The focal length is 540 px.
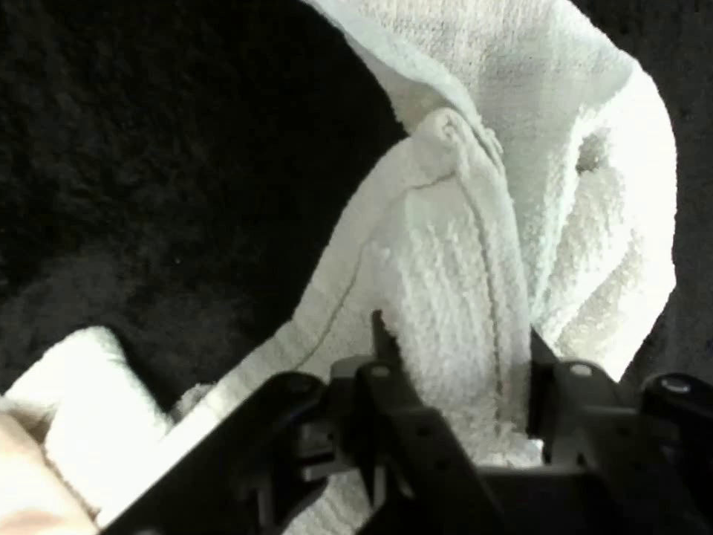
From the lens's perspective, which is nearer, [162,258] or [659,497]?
[659,497]

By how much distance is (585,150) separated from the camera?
0.157 metres

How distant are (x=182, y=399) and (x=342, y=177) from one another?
99 mm

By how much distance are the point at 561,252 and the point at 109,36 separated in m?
0.159

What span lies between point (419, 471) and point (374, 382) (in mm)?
36

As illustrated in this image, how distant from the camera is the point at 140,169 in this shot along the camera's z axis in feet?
0.609

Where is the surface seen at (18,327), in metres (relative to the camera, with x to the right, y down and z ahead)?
(-0.116, 0.021, 0.187)

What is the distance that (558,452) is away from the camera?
129 millimetres

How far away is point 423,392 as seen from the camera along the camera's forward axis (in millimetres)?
141

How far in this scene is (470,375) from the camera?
14.4 cm

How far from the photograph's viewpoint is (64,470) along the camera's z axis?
0.179 meters

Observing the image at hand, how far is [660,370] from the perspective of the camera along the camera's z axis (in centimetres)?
22.9

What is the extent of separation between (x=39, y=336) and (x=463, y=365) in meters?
0.145

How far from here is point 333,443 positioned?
0.387 ft

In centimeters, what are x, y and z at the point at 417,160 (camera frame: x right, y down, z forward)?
(1.7, -2.9, 15.0)

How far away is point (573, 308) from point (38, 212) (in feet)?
0.577

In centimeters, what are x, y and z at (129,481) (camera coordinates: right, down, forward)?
(-7.2, 6.8, 17.3)

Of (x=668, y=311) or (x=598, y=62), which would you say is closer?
(x=598, y=62)

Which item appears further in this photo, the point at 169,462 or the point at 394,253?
the point at 169,462

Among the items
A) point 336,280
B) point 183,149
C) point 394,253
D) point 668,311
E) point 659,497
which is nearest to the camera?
point 659,497

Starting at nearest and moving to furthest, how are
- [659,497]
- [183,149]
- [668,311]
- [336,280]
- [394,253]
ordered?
1. [659,497]
2. [394,253]
3. [336,280]
4. [183,149]
5. [668,311]

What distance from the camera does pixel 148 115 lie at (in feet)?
0.603

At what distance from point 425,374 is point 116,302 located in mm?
115
